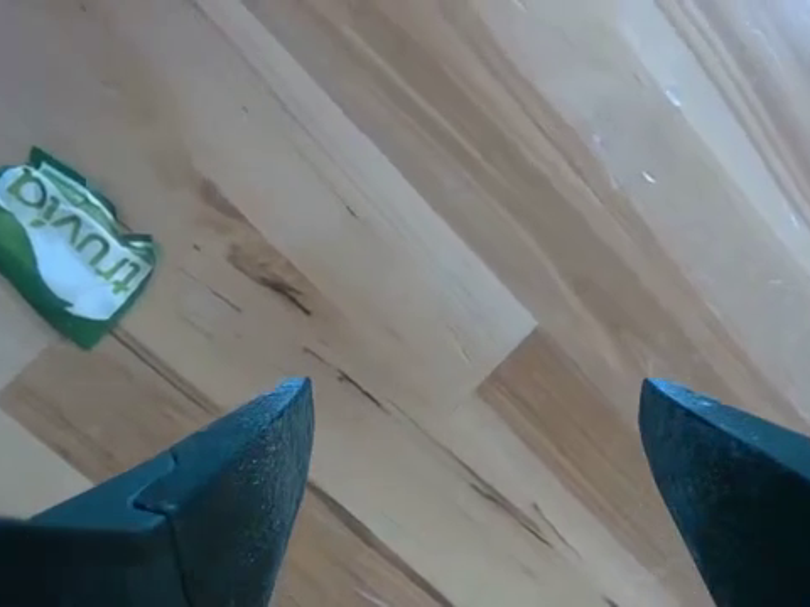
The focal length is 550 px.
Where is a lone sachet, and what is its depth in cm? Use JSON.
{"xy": [53, 245], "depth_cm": 15.1}
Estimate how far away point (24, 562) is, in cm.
4.0
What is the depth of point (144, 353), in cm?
16.2
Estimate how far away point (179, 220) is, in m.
0.162
